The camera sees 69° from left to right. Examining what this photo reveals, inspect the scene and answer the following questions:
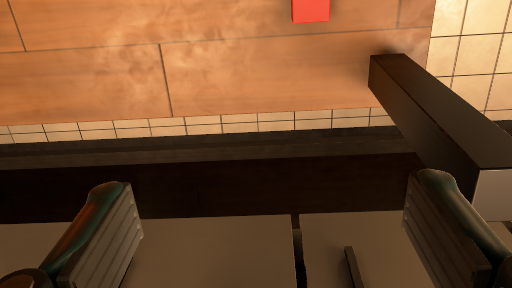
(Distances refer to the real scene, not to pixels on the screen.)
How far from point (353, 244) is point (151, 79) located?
0.678 meters

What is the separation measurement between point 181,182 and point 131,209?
5.197 feet

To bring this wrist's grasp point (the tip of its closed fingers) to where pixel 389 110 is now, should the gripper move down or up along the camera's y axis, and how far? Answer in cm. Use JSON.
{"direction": "up", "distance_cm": 6.4}

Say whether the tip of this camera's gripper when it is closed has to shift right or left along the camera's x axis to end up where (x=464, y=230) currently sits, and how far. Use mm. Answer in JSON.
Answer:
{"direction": "right", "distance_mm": 50}

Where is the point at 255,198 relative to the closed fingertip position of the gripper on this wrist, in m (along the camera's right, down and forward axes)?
(-0.007, 0.230, 1.575)

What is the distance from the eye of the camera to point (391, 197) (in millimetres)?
1687

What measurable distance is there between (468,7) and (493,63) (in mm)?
244

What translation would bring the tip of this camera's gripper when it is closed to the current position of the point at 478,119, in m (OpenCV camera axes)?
(0.197, -0.044, 0.201)

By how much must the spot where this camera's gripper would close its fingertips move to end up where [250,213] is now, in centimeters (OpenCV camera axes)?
(-3.1, 30.7, 161.7)

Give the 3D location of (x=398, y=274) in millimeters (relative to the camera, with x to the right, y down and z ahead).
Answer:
(335, 307, 871)

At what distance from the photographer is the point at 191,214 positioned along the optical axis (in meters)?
1.763

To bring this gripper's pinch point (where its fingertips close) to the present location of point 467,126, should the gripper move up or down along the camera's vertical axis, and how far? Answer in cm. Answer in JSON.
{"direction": "up", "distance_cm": 3.7}

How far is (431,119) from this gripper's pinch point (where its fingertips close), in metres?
0.266

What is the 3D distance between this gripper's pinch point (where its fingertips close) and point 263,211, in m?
1.636

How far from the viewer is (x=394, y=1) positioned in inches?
20.15

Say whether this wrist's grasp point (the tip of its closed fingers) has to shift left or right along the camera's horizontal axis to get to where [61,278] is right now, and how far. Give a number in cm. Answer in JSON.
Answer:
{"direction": "left", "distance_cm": 5.3}

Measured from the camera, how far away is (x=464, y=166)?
287 mm

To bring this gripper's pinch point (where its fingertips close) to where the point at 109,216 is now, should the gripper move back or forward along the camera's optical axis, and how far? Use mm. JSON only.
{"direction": "back", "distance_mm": 20}

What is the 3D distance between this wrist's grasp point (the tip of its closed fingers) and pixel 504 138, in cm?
26.0

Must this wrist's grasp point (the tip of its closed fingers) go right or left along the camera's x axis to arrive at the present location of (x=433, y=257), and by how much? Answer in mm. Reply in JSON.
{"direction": "right", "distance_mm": 48}
